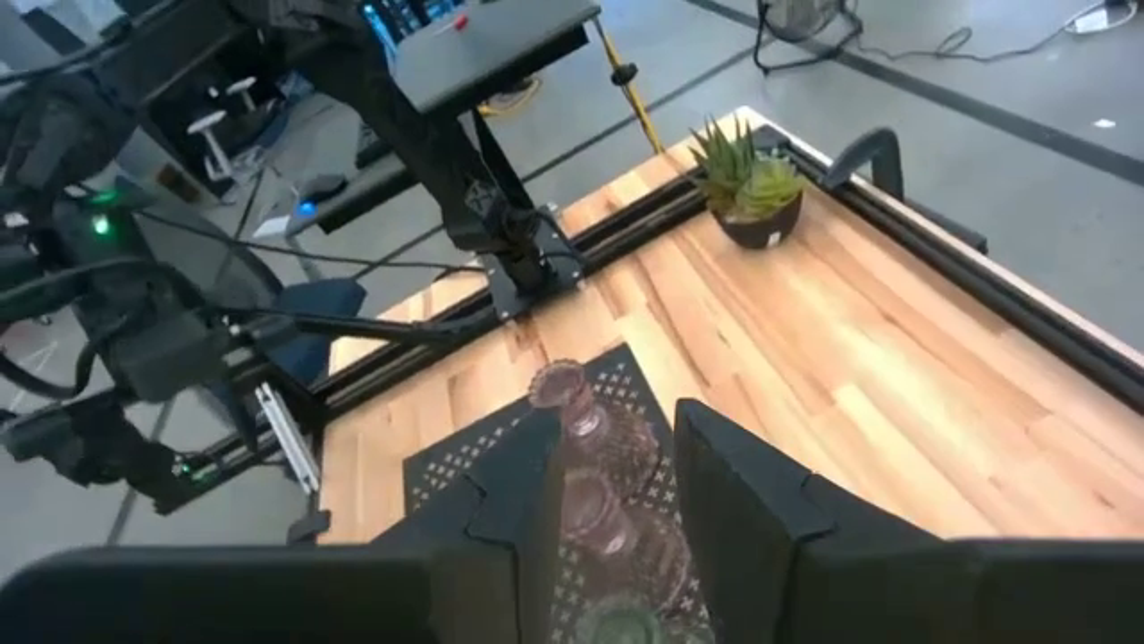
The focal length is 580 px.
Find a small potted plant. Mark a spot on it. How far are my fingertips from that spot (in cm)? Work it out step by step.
Where the fingertips would meet: at (623, 424), depth: about 10.9 cm
Small potted plant: at (748, 179), depth: about 64.2 cm
Ahead = object depth - fingertip depth = 64.2 - 10.9 = 53.3 cm
Right of the fingertips: about 19.0 cm
Down from the fingertips: about -18.0 cm
Total distance = sqrt(ahead^2 + right^2 + down^2) = sqrt(53.3^2 + 19.0^2 + (-18.0)^2) = 59.4 cm
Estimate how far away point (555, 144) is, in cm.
301.8
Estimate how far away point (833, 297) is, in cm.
58.9
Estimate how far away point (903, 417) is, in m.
0.478
